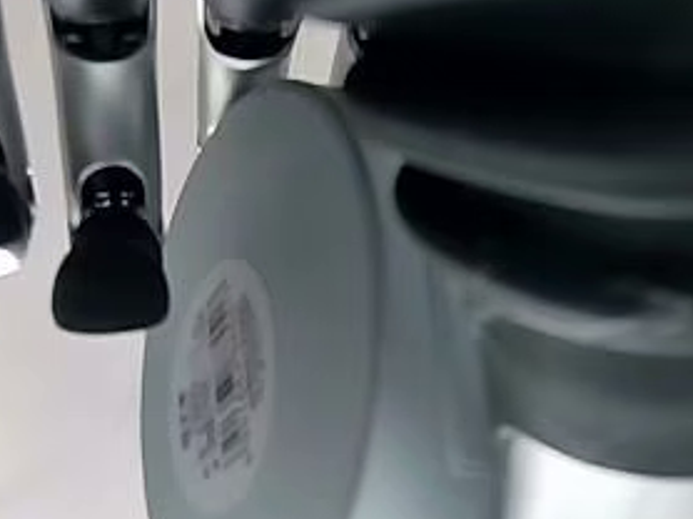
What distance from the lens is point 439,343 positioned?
85mm

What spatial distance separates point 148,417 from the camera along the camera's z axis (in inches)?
5.47

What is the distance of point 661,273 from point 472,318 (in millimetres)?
23

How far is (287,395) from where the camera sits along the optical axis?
0.10m

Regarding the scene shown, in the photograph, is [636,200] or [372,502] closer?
[636,200]

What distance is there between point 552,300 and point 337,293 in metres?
0.03

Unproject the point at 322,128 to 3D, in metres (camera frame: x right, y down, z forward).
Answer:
(-0.003, -0.016, 0.098)

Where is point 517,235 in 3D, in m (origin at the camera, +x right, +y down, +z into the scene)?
(0.014, -0.002, 0.069)

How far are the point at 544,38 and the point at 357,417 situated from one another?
0.145 ft

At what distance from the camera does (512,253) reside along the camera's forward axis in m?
0.07

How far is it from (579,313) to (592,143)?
1.4 cm

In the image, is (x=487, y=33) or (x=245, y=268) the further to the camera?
(x=245, y=268)

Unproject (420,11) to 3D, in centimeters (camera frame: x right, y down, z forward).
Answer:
(0.5, -1.9, 6.4)

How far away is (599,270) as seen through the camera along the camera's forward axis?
6.5 centimetres

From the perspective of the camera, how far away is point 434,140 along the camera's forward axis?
2.66 inches

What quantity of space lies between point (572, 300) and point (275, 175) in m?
0.05

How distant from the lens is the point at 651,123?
0.06 metres

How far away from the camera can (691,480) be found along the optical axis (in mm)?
75

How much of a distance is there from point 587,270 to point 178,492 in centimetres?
8.1

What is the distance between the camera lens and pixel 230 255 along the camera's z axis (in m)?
0.12

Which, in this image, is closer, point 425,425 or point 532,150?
point 532,150
